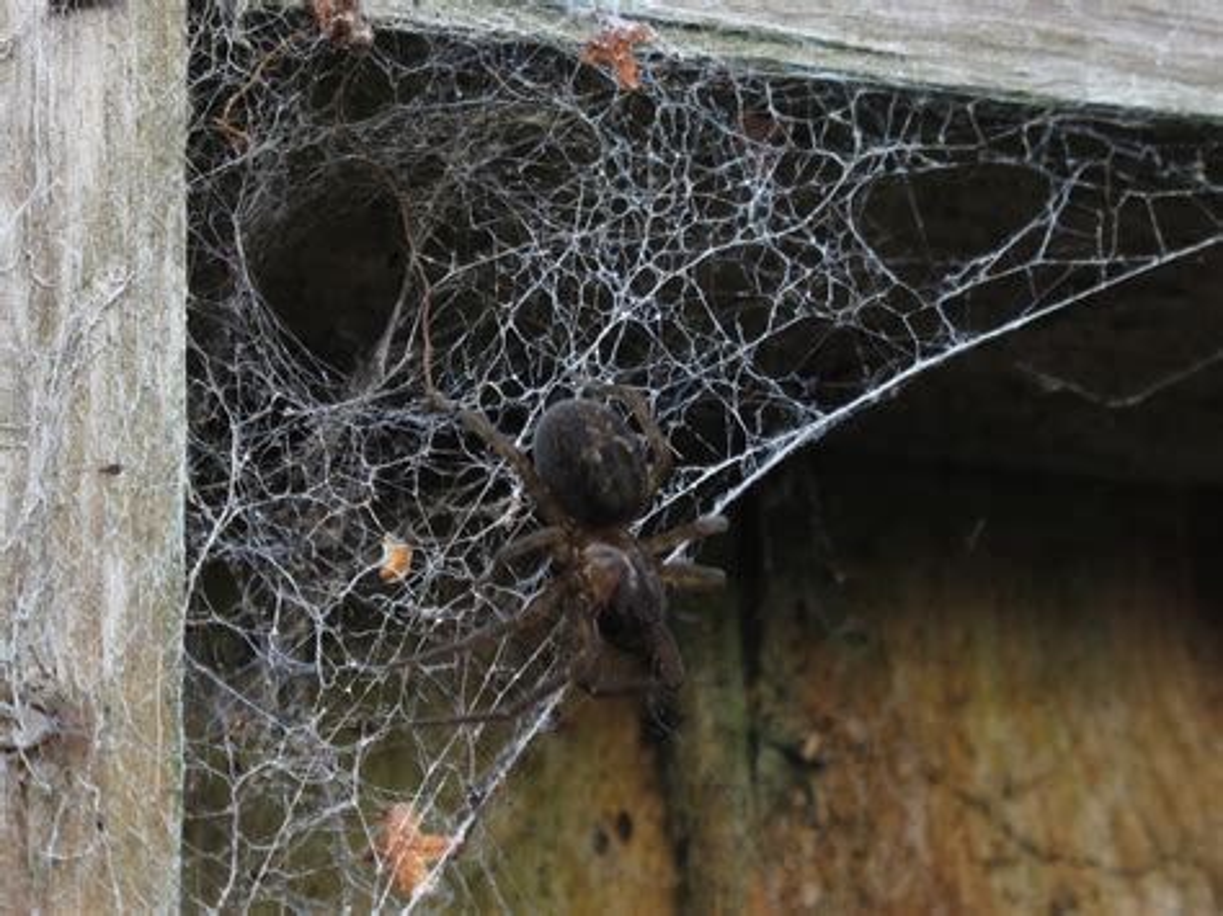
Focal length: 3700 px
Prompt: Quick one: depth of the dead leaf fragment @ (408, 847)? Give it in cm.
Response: 18.8 cm

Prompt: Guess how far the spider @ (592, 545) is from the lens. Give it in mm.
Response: 206 mm

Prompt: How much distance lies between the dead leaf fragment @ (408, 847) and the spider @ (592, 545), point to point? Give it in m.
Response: 0.025 m

